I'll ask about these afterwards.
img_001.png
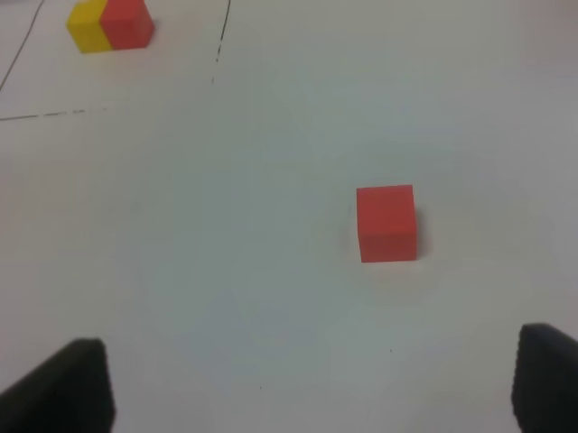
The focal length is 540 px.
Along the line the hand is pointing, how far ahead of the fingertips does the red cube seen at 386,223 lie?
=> 8.4 in.
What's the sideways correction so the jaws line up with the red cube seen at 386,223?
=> 2.3 in right.
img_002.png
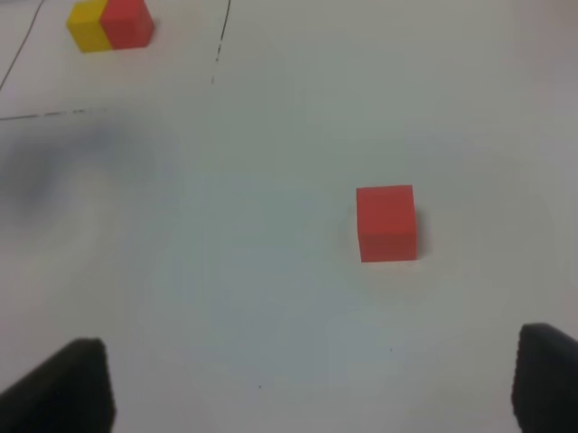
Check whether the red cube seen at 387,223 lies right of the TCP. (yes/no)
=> Yes.
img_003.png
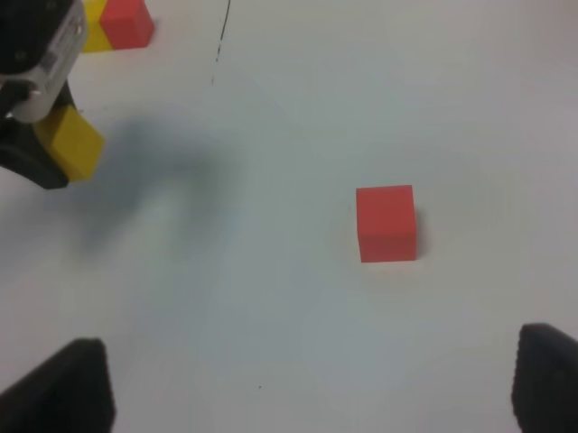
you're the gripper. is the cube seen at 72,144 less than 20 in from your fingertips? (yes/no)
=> Yes.
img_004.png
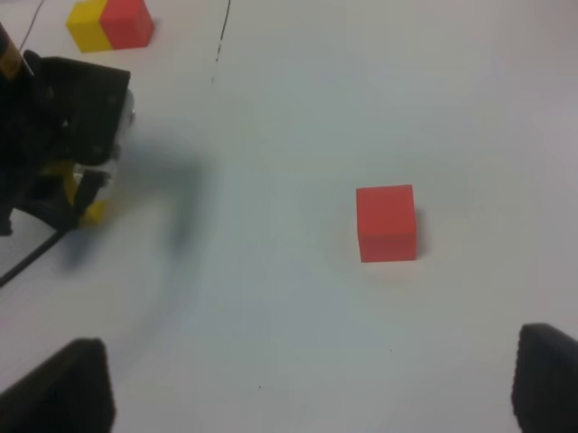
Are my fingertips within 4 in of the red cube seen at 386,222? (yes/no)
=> No.
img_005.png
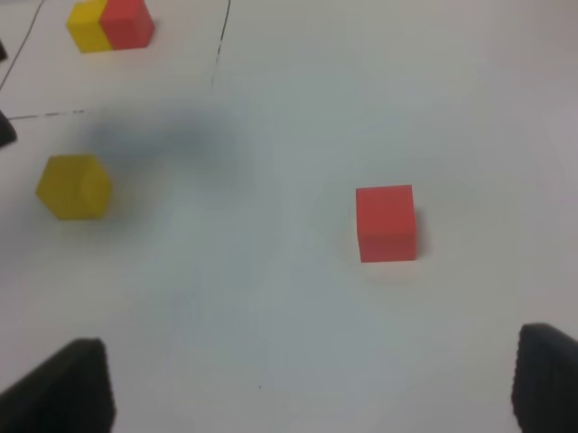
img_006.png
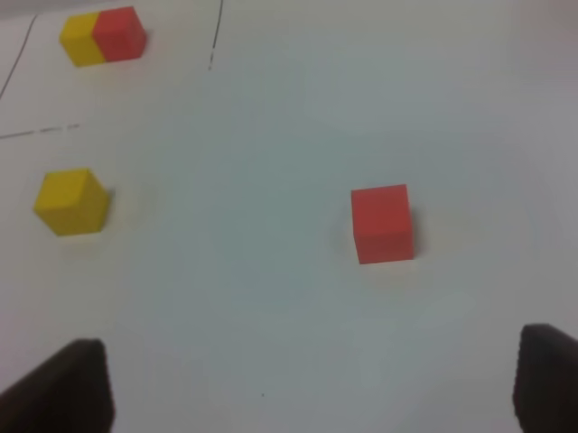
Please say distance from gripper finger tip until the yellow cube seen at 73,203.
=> 12.6 in.
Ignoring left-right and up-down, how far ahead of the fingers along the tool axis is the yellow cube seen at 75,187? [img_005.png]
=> 10.9 in.
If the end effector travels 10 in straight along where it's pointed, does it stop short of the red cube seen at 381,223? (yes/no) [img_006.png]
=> No.
